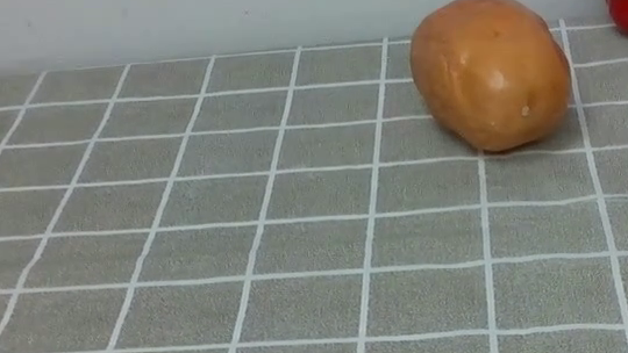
The camera sees the grey tablecloth @ 84,268 at a depth of 42 centimetres.
The 3D distance between the spot at pixel 52,34 and the grey tablecloth @ 84,268 comes to 19 centimetres.
The spot at pixel 546,116 has a depth from the camera of 42 centimetres.
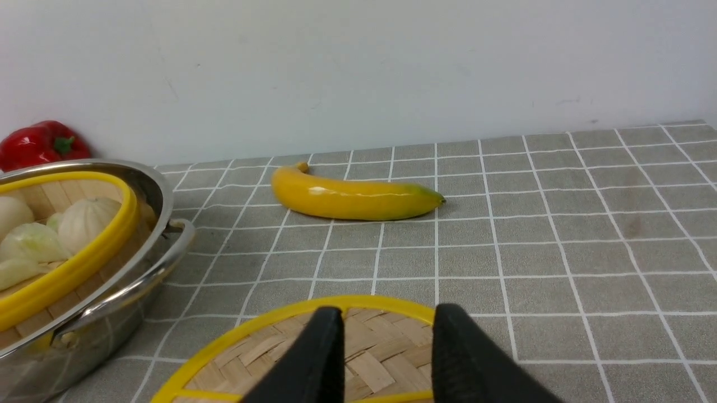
The camera sees the lid @ 264,349 at a depth of 30 centimetres.
The 3D distance between the lid @ 264,349 and the spot at pixel 461,157 comes to 30 centimetres.
The spot at pixel 461,157 has a depth from the camera of 52 centimetres.
